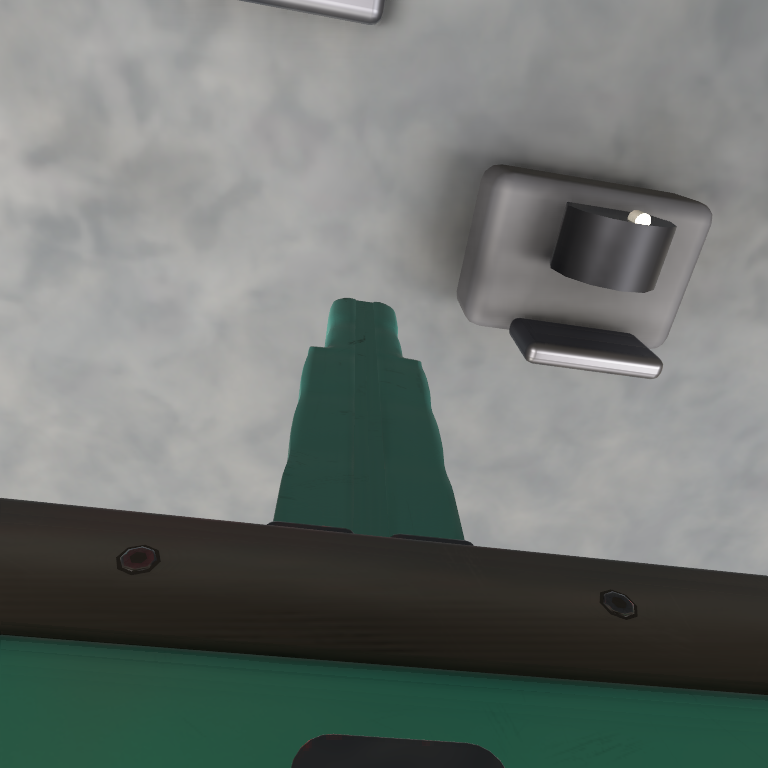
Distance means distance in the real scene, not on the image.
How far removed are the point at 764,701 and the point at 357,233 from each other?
26.0 cm

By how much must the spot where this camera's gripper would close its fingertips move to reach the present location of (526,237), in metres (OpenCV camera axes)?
(0.070, -0.046, 0.052)

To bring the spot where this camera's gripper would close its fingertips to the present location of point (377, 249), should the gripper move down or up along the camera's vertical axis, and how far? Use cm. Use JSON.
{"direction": "up", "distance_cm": 4.9}

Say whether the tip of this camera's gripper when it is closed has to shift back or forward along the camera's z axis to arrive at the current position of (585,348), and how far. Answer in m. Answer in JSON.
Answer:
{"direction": "forward", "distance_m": 0.041}

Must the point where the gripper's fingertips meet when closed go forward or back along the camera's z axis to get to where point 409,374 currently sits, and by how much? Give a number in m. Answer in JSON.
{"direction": "back", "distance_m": 0.054}

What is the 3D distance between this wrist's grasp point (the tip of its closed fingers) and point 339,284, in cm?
10.5

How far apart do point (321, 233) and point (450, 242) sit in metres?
0.064

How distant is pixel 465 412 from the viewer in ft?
1.123

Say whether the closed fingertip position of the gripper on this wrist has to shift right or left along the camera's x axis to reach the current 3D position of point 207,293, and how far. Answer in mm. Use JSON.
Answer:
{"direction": "left", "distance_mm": 81}

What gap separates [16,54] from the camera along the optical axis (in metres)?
0.257

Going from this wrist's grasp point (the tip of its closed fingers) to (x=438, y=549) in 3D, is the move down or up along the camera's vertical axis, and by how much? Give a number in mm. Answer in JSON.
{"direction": "down", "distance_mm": 39}

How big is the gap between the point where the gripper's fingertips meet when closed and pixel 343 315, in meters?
0.023

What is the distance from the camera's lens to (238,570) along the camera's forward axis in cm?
7.0

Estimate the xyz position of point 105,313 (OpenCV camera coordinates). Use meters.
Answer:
(-0.143, -0.036, 0.308)

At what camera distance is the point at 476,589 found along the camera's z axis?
0.074m

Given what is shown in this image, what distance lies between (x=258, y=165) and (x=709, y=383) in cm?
26.9

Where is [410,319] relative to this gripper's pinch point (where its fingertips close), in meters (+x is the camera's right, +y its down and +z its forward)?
(0.022, -0.016, 0.109)

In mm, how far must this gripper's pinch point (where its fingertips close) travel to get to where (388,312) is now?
18

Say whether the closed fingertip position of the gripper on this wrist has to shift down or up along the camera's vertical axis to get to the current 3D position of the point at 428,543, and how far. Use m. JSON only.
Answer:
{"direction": "down", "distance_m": 0.039}

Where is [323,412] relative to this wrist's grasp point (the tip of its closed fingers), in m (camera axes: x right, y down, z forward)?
(-0.004, 0.024, -0.079)
